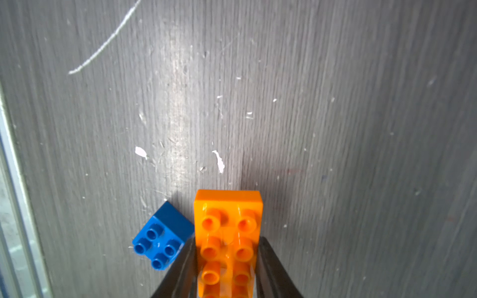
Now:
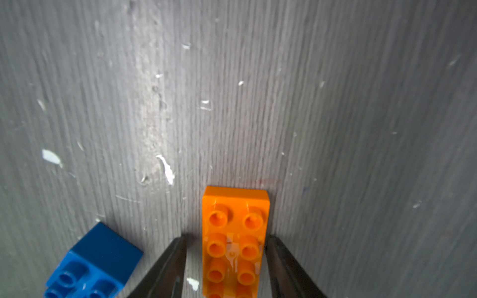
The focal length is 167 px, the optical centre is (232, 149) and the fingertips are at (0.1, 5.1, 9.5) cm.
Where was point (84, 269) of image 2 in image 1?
[161, 230]
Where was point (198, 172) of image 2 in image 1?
[242, 163]
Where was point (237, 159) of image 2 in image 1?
[271, 153]
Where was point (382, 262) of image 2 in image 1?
[393, 244]
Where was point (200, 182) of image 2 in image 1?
[243, 171]
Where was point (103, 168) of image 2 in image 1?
[174, 160]
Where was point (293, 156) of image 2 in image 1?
[313, 152]
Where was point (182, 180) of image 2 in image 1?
[229, 169]
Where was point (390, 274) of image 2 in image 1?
[402, 255]
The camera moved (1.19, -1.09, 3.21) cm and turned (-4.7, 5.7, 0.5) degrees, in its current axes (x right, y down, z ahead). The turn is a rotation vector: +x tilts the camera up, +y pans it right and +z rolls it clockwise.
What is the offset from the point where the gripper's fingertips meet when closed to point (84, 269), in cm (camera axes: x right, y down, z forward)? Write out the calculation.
In image 1: (161, 230)
Lens distortion: small
Without the rotation = (161, 230) rotated by (4.7, -5.7, -0.5) degrees = (144, 218)
Shift in x = 144 − 84 = 60 px
Pixels from centre = 144 − 232 = -88 px
Depth = (focal length × move right − pixels from centre × move ahead) ÷ shift = (167 × 1.19 − (-88) × 3.21) ÷ 60 = (198.73 − (-282.48)) ÷ 60 = 481.21 ÷ 60 = 8.0 cm
Right of the camera ≈ -7.1 cm
Down from the camera ≈ 5.4 cm
From the fingertips = (right, down, depth) − fingertips = (-7.1, 5.4, 8.0) − (0.1, 5.1, 9.5) = (-7.2, 0.3, -1.5) cm
Is that point where the fingertips would close? no
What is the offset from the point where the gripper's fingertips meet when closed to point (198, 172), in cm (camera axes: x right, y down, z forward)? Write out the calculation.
In image 1: (242, 163)
Lens distortion: small
Without the rotation = (242, 163) rotated by (4.7, -5.7, -0.5) degrees = (225, 149)
Shift in x = 225 − 198 = 27 px
Pixels from centre = 225 − 232 = -7 px
Depth = (focal length × move right − pixels from centre × move ahead) ÷ shift = (167 × 1.19 − (-7) × 3.21) ÷ 27 = (198.73 − (-22.47)) ÷ 27 = 221.2 ÷ 27 = 8.2 cm
Right of the camera = (x − centre x) × depth ÷ focal length = (198 − 232) × 8.2 ÷ 167 = -1.7 cm
Down from the camera = (y − centre y) × depth ÷ focal length = (172 − 149) × 8.2 ÷ 167 = 1.1 cm
From the fingertips = (right, down, depth) − fingertips = (-1.7, 1.1, 8.2) − (0.1, 5.1, 9.5) = (-1.8, -4.0, -1.3) cm
Is that point where the fingertips would close? no
